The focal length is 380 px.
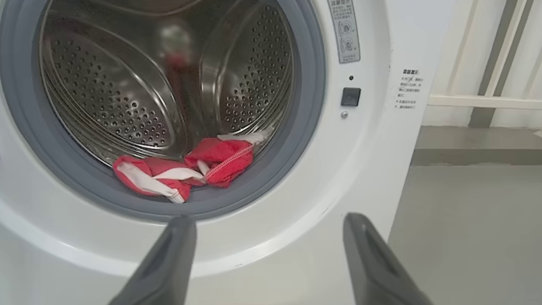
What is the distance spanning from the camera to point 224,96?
2.577 ft

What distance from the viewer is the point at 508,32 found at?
161.1 cm

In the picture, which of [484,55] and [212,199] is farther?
[484,55]

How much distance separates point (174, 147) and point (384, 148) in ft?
1.55

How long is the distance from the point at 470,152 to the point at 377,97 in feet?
4.16

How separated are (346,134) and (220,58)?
0.37 m

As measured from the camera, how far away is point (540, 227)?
1.13 metres

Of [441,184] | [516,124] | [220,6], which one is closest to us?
[220,6]

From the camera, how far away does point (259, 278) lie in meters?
0.52

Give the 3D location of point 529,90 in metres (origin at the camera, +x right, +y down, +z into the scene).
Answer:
(1.142, -0.273, 1.685)

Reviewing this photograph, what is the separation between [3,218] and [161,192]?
0.17 metres

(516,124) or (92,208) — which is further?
(516,124)

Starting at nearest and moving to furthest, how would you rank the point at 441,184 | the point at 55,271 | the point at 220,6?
the point at 55,271 → the point at 220,6 → the point at 441,184

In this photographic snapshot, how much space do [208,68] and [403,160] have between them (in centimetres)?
42.7

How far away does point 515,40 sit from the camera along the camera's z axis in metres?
1.64

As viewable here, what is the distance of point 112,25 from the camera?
70.1 cm

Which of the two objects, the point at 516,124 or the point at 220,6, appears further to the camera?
the point at 516,124

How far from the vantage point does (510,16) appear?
5.241ft

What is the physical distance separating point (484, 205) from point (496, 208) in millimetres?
38

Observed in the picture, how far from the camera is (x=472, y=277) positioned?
892 mm

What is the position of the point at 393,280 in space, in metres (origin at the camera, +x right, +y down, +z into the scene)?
(0.025, 0.026, 0.074)

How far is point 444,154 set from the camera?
1509 millimetres

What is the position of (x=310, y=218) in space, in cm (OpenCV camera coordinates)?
(5.4, 9.1, 50.5)
